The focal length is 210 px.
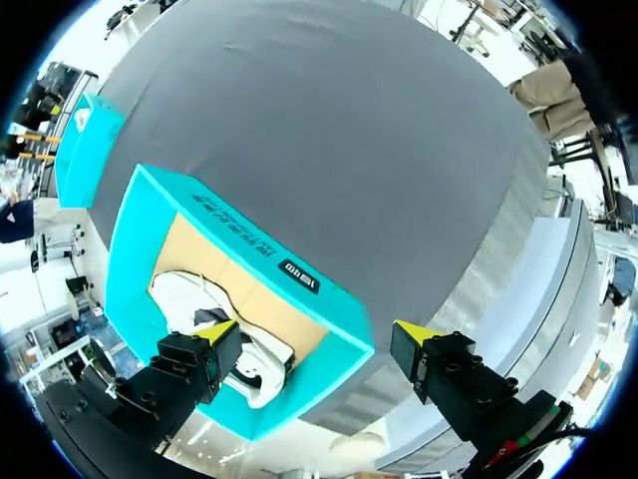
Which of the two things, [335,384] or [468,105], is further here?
[468,105]

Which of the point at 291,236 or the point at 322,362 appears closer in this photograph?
the point at 322,362

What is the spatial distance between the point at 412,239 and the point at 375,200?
0.09 metres

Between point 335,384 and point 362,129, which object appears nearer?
point 335,384

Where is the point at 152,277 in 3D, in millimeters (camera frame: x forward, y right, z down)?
(354, -363, 73)

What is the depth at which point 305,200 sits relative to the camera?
31.6 cm

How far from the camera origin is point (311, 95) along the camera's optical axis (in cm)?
29.7

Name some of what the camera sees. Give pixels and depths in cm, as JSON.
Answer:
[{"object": "shoe", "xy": [189, 297], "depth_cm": 28.0}]

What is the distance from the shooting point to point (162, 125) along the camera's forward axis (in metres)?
0.32

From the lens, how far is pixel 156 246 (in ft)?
1.06

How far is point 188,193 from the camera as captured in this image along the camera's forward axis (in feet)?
0.78

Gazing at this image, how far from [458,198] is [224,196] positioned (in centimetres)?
39.8

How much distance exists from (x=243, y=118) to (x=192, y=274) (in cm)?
29.6

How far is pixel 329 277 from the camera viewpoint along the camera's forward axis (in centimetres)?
32.6

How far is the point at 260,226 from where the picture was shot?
0.33 meters

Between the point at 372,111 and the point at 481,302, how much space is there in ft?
1.35

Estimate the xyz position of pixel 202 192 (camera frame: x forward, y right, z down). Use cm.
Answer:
(29.0, -18.0, -8.3)

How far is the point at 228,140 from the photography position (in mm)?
314
